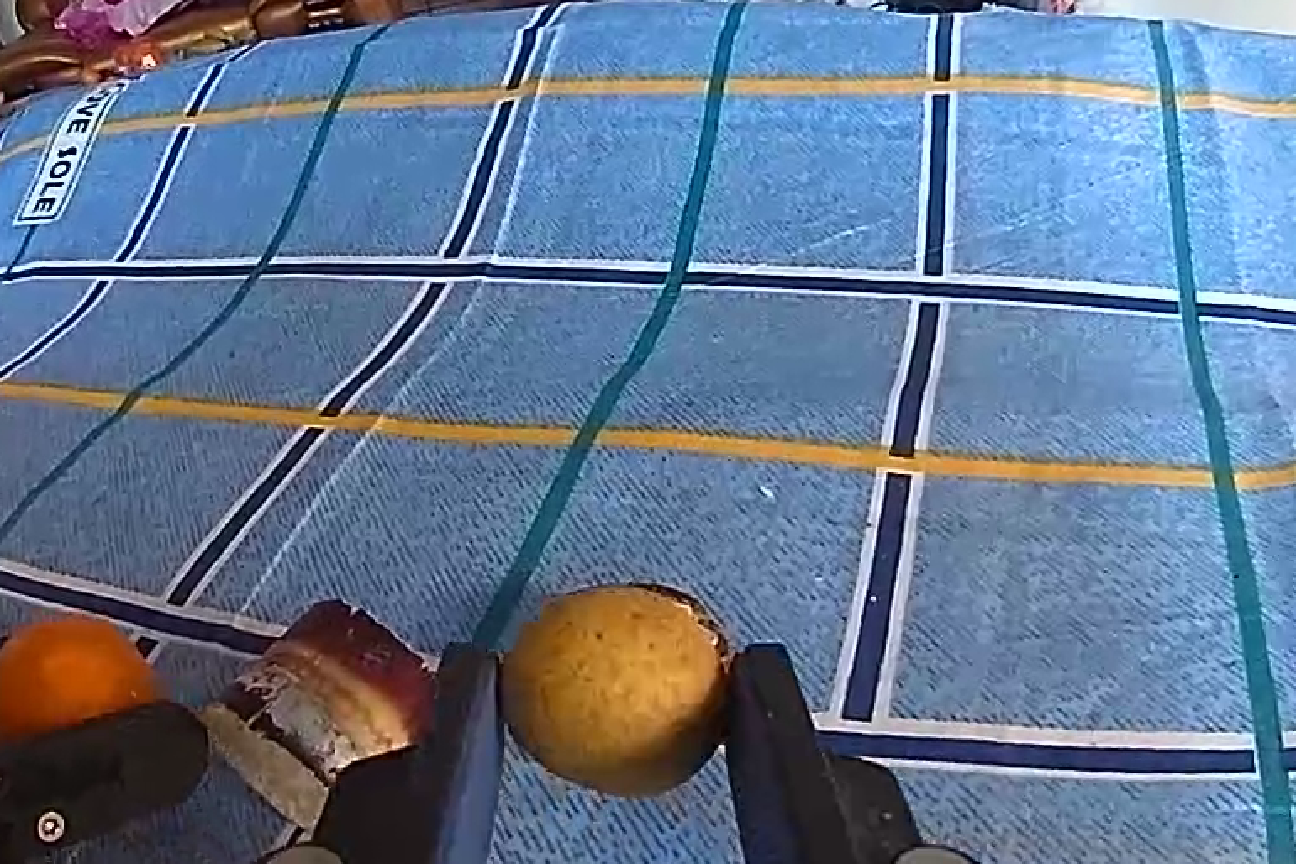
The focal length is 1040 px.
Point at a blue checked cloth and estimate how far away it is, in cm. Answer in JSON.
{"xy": [1140, 414], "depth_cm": 23.5}
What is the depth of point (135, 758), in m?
0.148
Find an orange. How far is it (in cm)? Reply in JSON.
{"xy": [66, 673], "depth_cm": 15.6}
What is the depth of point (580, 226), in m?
0.337
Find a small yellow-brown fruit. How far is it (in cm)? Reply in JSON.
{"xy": [616, 673], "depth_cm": 11.0}
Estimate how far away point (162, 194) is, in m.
0.406
